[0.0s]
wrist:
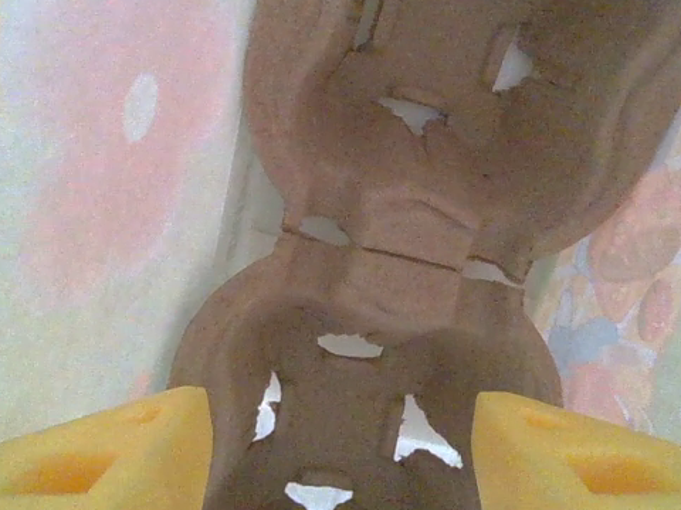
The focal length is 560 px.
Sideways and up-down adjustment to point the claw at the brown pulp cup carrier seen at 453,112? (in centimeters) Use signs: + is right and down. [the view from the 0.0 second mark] (+3.4, -2.4)
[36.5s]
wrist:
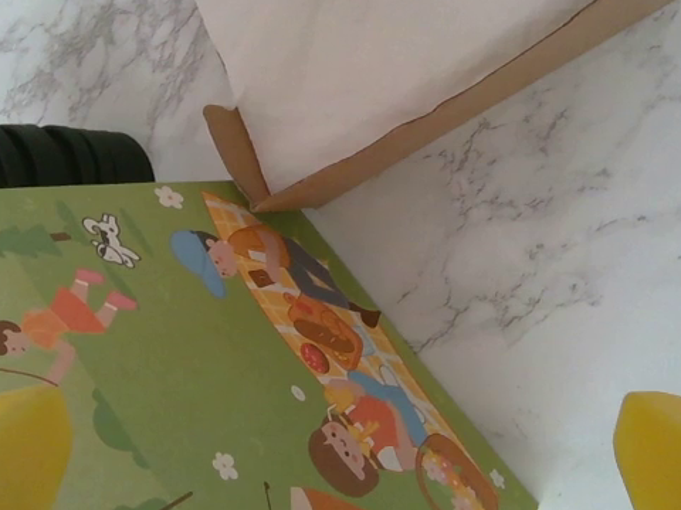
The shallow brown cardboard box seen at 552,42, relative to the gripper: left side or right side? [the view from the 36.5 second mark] right
